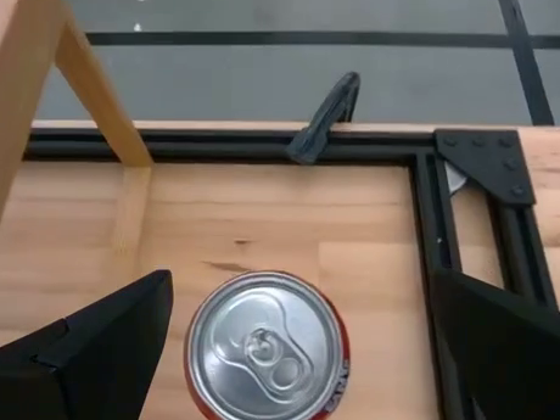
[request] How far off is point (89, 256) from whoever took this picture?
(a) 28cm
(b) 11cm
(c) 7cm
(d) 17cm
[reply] a
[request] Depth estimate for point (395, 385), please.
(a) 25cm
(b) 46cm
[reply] a
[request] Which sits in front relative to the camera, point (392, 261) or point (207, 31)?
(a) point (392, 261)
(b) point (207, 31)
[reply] a
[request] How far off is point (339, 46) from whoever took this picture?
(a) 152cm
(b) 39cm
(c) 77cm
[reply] a
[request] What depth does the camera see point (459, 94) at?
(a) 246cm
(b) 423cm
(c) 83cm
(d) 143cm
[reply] d
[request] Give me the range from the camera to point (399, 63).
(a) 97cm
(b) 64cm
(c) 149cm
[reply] c
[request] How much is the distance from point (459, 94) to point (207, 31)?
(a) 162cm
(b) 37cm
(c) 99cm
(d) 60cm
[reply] c
